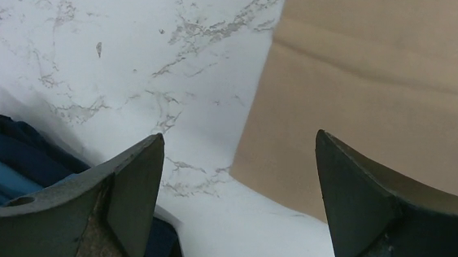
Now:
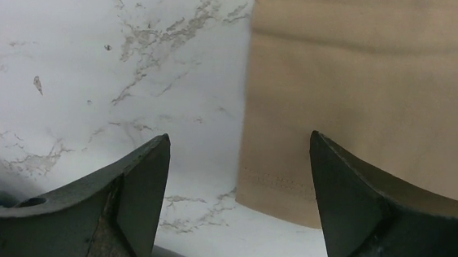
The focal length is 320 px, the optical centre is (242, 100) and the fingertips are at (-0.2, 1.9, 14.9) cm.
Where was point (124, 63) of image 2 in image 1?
[170, 45]
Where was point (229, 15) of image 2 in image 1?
[258, 26]
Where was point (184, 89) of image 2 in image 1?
[211, 75]
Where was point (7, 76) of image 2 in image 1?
[77, 37]
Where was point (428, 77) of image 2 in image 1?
[397, 101]
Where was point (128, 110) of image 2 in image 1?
[163, 83]
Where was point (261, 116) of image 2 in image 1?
[265, 108]
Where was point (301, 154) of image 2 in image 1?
[291, 144]
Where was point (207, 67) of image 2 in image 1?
[233, 62]
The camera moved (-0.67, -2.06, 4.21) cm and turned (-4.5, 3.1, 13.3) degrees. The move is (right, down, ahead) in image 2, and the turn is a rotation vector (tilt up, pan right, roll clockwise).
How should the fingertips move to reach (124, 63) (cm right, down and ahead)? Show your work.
Same point in image 1: (170, 45)
Lens distortion: small
Corrected for the turn = (170, 45) rotated by (4.5, -3.1, -13.3) degrees = (136, 39)
Shift in y = 39 − 63 = -24 px
Pixels from centre = 39 − 100 = -61 px
Depth = (focal length × move down − pixels from centre × move ahead) / shift = (320 × (-2.06) − (-61) × 4.21) / (-24) = (-659.2 − (-256.81)) / (-24) = -402.39 / (-24) = 16.8 cm
Right of the camera = (x − centre x) × depth / focal length = (124 − 242) × 16.8 / 320 = -6.2 cm
Down from the camera = (y − centre y) × depth / focal length = (63 − 100) × 16.8 / 320 = -1.9 cm
Offset = (right, down, depth) − fingertips = (-6.2, -1.9, 16.8) − (-0.2, 1.9, 14.9) = (-6.0, -3.8, 1.9) cm
Is that point where the fingertips would close? no
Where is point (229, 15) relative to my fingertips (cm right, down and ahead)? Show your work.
Same point in image 1: (258, 26)
Lens distortion: small
Corrected for the turn = (258, 26) rotated by (4.5, -3.1, -13.3) degrees = (220, -1)
Shift in y = -1 − 15 = -16 px
Pixels from centre = -1 − 100 = -101 px
Depth = (focal length × move down − pixels from centre × move ahead) / shift = (320 × (-2.06) − (-101) × 4.21) / (-16) = (-659.2 − (-425.21)) / (-16) = -233.99 / (-16) = 14.6 cm
Right of the camera = (x − centre x) × depth / focal length = (229 − 242) × 14.6 / 320 = -0.6 cm
Down from the camera = (y − centre y) × depth / focal length = (15 − 100) × 14.6 / 320 = -3.9 cm
Offset = (right, down, depth) − fingertips = (-0.6, -3.9, 14.6) − (-0.2, 1.9, 14.9) = (-0.4, -5.8, -0.3) cm
Is that point where the fingertips would close? no
